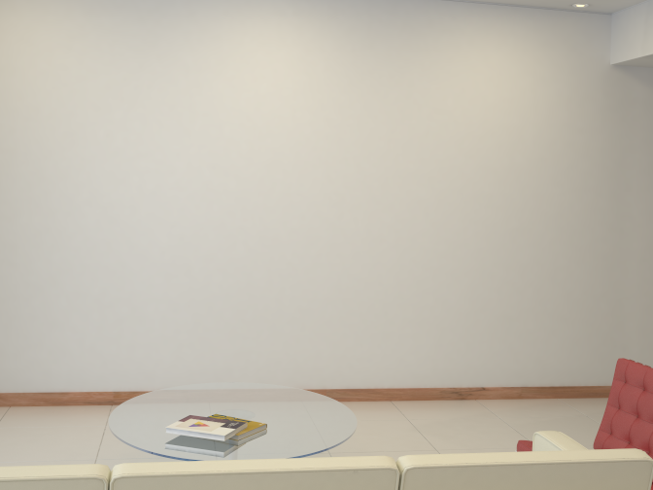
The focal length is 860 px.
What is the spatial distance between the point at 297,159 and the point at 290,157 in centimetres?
6

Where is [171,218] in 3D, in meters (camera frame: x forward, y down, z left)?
(6.49, -0.20, 1.15)

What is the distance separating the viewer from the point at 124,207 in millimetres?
6423

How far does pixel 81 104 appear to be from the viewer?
6310mm

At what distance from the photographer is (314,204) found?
6656 millimetres

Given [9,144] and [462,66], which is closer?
[9,144]

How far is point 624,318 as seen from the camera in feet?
23.5

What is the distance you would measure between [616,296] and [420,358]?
175 centimetres

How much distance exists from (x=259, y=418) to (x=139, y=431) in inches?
25.6

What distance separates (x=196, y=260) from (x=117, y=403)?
3.88ft

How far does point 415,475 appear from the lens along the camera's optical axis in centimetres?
247

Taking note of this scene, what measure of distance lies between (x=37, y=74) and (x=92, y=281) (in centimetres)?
156

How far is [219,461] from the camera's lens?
2.43 meters

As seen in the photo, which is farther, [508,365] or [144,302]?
[508,365]

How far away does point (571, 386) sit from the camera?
281 inches

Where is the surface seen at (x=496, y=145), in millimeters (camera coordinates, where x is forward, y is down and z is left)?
(6866, -802, -1372)

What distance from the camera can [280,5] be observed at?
649cm

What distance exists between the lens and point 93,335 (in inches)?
254

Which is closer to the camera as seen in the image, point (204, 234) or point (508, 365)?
point (204, 234)

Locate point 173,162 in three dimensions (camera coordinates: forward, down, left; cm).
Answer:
(645, -62, 114)

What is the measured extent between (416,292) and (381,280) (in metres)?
0.30
